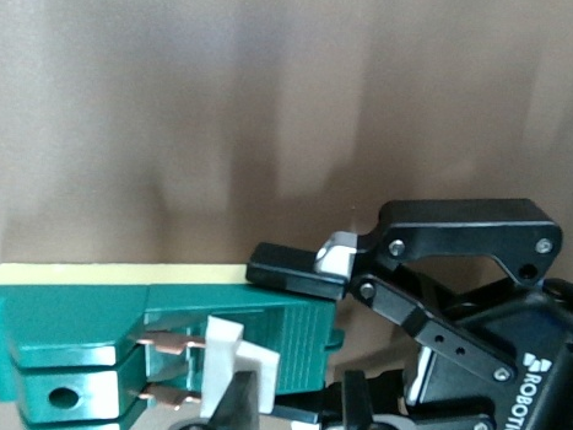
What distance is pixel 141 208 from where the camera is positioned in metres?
0.17

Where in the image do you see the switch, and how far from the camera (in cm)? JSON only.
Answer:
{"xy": [81, 327], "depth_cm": 15.1}

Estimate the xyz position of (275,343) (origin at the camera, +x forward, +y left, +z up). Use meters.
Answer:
(0.175, 0.004, -0.048)

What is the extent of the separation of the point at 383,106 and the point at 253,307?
0.09 metres

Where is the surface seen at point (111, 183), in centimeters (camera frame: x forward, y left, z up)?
(16.8, 6.0, 1.1)

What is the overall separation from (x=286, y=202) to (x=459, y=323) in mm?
77

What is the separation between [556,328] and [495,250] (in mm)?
38

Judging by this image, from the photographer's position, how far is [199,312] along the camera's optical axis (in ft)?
0.54

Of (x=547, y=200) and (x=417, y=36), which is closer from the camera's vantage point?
(x=417, y=36)

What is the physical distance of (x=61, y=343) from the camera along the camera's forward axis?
14.5 cm

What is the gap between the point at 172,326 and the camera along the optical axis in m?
0.16

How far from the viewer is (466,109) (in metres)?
0.18

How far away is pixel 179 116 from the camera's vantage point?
16.3cm

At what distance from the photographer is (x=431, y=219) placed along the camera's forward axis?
0.15m

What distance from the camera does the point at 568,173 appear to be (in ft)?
0.65

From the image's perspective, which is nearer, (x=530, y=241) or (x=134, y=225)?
(x=530, y=241)
